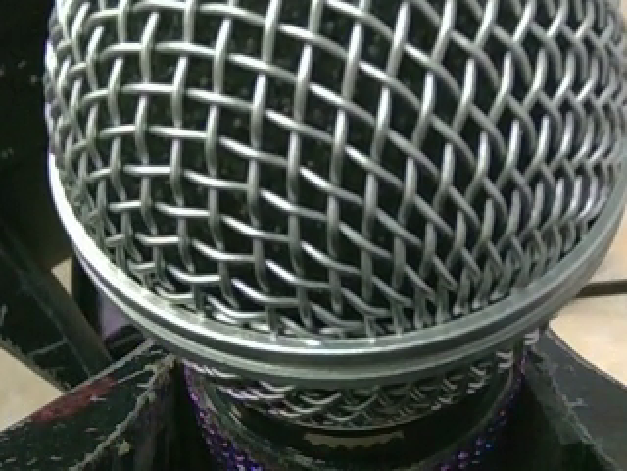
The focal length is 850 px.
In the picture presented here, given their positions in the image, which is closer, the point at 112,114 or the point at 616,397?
the point at 112,114

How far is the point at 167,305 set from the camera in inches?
2.98

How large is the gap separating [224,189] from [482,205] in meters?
0.02

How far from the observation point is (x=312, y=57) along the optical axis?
0.07 meters

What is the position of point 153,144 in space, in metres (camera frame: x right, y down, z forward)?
(-0.013, -0.008, 0.071)

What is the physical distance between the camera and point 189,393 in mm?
103

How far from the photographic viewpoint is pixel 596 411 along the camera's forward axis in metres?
0.09

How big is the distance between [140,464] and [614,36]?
6.0 centimetres

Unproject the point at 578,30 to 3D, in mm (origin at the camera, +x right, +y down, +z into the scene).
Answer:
(23, -18, 72)

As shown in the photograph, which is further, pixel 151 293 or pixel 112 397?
pixel 112 397

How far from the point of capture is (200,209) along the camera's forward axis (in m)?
0.07

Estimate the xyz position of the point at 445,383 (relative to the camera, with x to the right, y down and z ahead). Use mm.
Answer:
(13, 14, 83)

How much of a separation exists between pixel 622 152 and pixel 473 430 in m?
0.04

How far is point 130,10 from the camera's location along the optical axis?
0.231 ft

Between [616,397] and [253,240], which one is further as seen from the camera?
[616,397]

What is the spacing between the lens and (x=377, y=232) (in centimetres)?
7.0

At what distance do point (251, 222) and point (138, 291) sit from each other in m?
0.01

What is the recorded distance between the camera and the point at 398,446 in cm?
9.4

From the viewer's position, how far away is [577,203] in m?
0.08

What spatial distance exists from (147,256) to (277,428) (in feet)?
0.09
